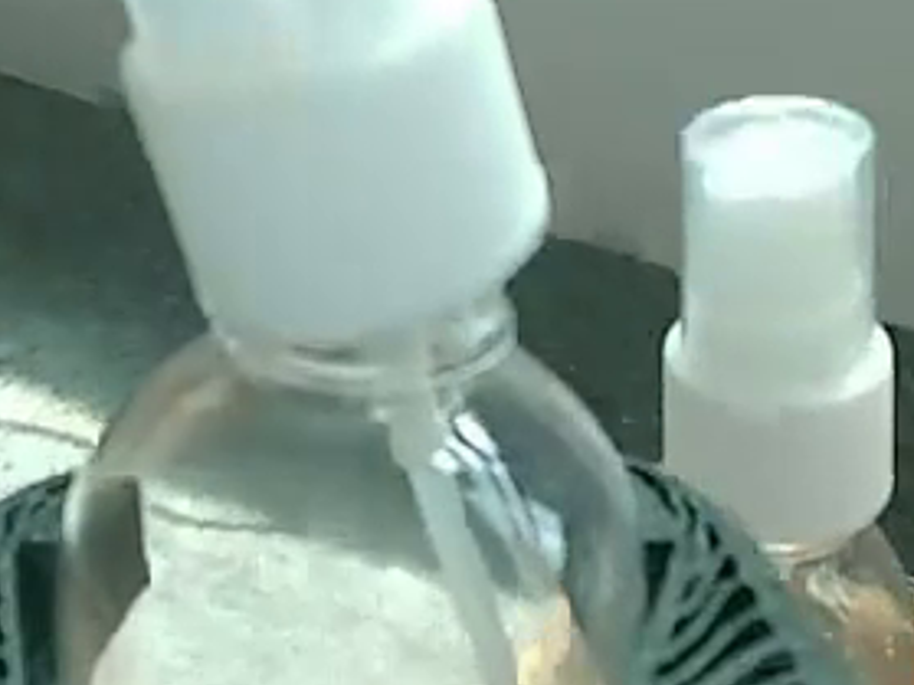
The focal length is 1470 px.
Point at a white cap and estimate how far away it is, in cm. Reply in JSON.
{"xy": [778, 352], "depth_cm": 13.4}
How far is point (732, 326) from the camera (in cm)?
13.5
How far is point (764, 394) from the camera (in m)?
0.136
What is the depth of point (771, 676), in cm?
9.5
